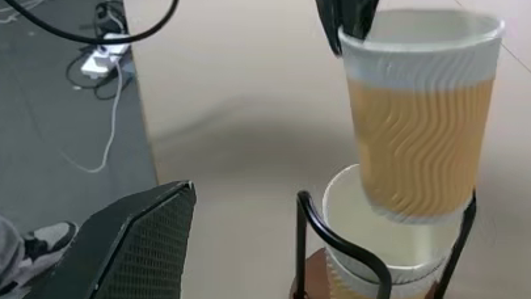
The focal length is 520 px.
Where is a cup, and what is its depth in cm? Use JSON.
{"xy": [421, 76], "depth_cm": 19.7}
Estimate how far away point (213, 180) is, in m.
0.423
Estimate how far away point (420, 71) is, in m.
0.196
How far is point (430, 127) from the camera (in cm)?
20.9
